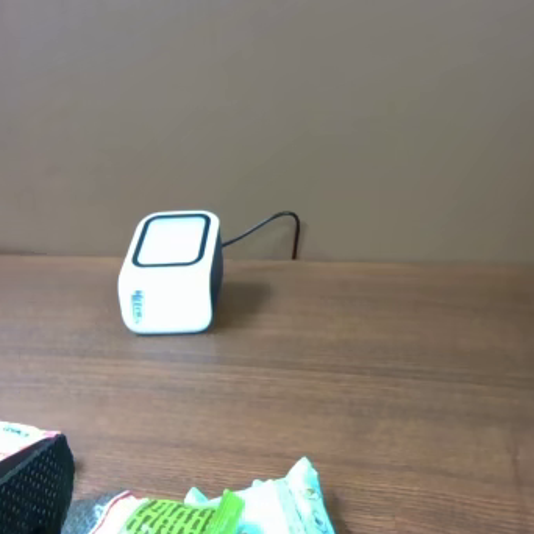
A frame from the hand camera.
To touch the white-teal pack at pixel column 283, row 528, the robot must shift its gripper 1 inch left, 6 inches down and 4 inches forward.
